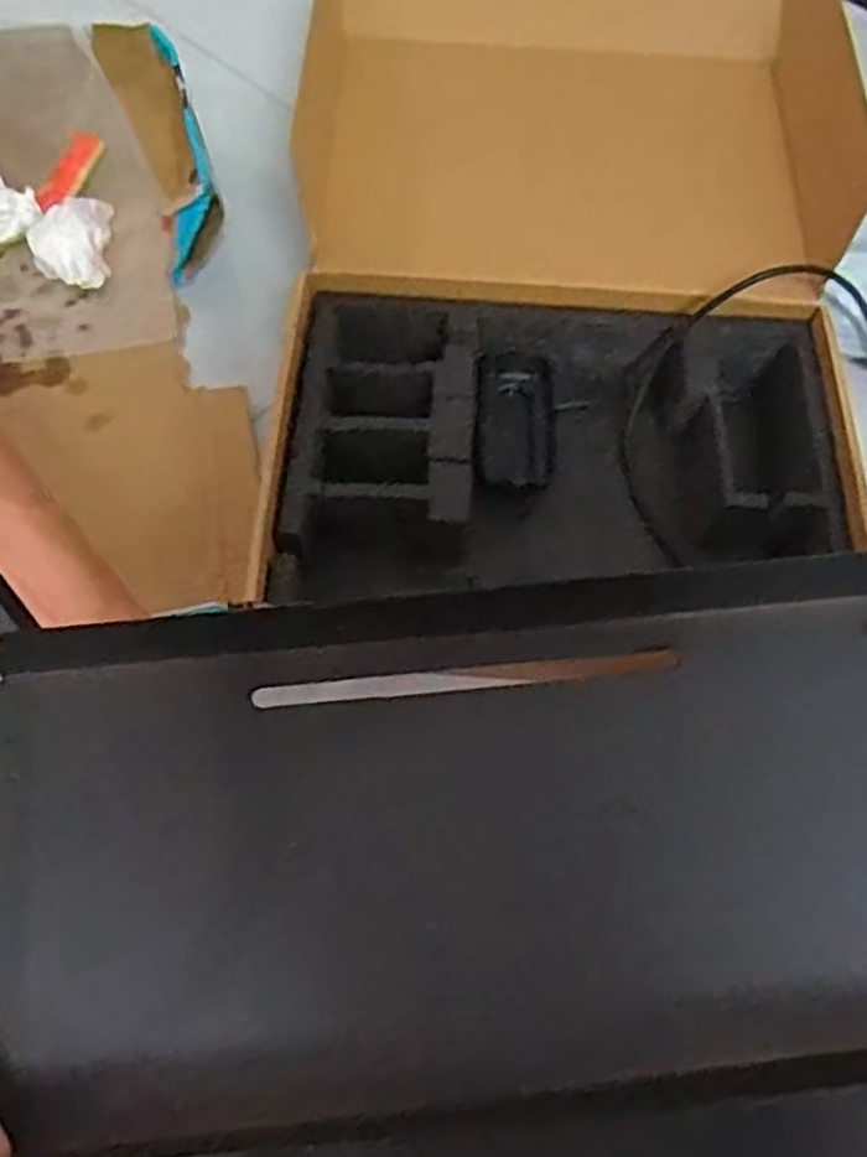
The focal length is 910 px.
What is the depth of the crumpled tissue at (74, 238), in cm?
71.3
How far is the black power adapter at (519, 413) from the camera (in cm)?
62.0
